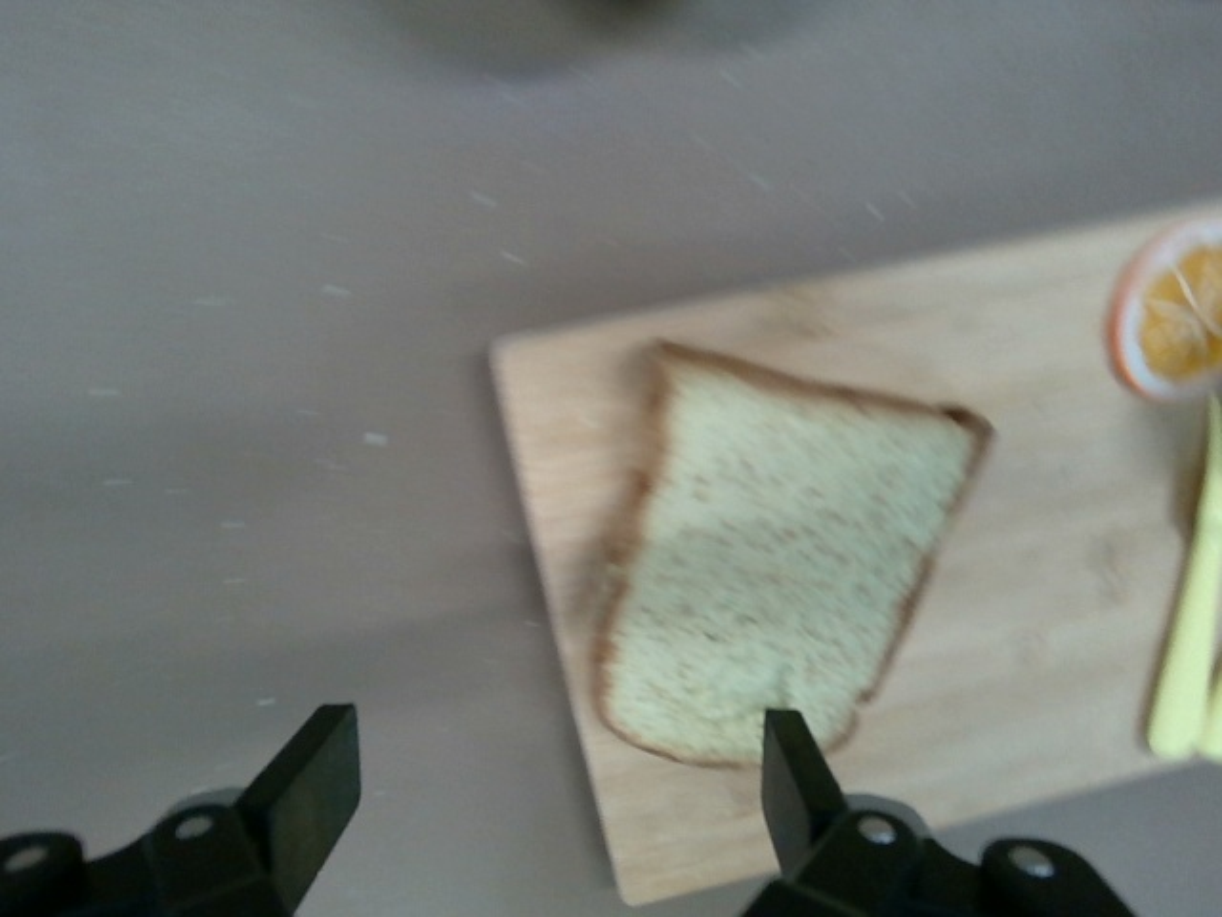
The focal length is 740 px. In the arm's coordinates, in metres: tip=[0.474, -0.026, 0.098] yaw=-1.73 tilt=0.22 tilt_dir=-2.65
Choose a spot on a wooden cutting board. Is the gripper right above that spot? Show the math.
Wooden cutting board: pixel (1007, 705)
Where the gripper would land: (543, 561)
Offset right in the picture ≈ 0.185 m
Offset up in the picture ≈ -0.079 m
Picture right, in the arm's axes = (cos(yaw), sin(yaw)) = (cos(-1.73), sin(-1.73)) = (-0.159, -0.987)
Picture up, in the arm's axes = (-sin(yaw), cos(yaw)) = (0.987, -0.159)
Move = offset right × picture right + offset up × picture up = 0.185 × (-0.159, -0.987) + (-0.079) × (0.987, -0.159) = (-0.107, -0.170) m
Target = tip + move = (0.474, -0.026) + (-0.107, -0.170) = (0.367, -0.196) m
Length of the move = √((-0.107)² + (-0.170)²) = 0.201 m
Lined up (within 0.02 m)? 0.201 ≥ 0.02, so no
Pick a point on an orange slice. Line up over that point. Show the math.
Orange slice: pixel (1165, 319)
Where the gripper would land: (543, 561)
Offset right in the picture ≈ 0.212 m
Offset up in the picture ≈ 0.077 m
Picture right, in the arm's axes = (cos(yaw), sin(yaw)) = (cos(-1.73), sin(-1.73)) = (-0.159, -0.987)
Picture up, in the arm's axes = (-sin(yaw), cos(yaw)) = (0.987, -0.159)
Move = offset right × picture right + offset up × picture up = 0.212 × (-0.159, -0.987) + 0.077 × (0.987, -0.159) = (0.042, -0.221) m
Target = tip + move = (0.474, -0.026) + (0.042, -0.221) = (0.516, -0.247) m
Length of the move = √(0.042² + (-0.221)²) = 0.225 m
Lined up already (within 0.02 m)? 0.225 ≥ 0.02, so no
